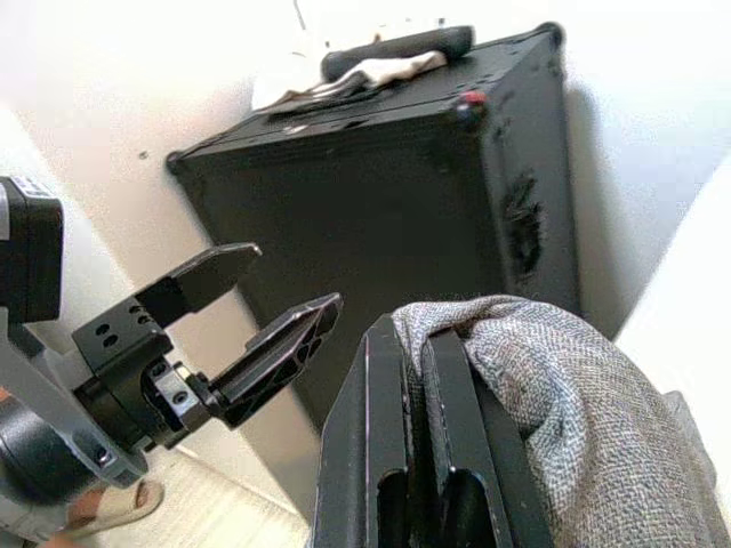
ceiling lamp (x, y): ceiling lamp not visible
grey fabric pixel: (536, 378)
